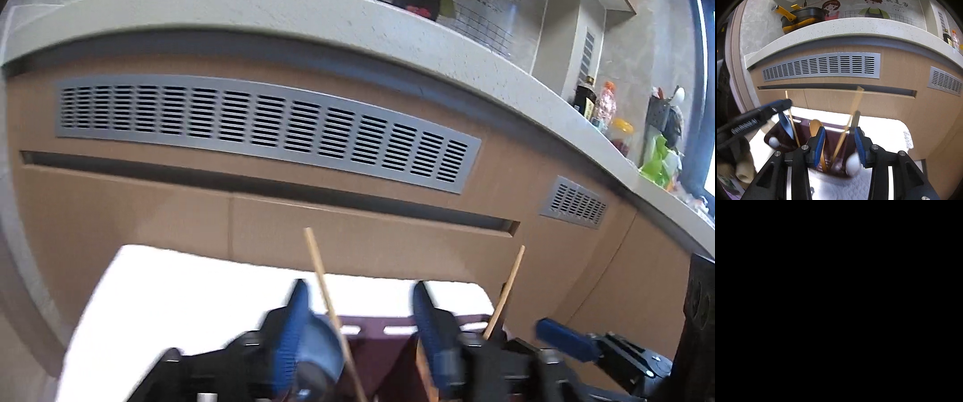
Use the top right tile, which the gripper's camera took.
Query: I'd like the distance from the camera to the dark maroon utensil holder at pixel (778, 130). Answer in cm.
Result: 17.6 cm
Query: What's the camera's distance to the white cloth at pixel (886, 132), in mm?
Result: 274 mm
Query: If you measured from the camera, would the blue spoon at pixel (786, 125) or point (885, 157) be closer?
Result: point (885, 157)
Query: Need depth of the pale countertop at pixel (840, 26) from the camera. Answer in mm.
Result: 195 mm
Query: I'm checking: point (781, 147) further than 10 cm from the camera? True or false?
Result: true
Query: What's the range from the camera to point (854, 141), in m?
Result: 0.153 m
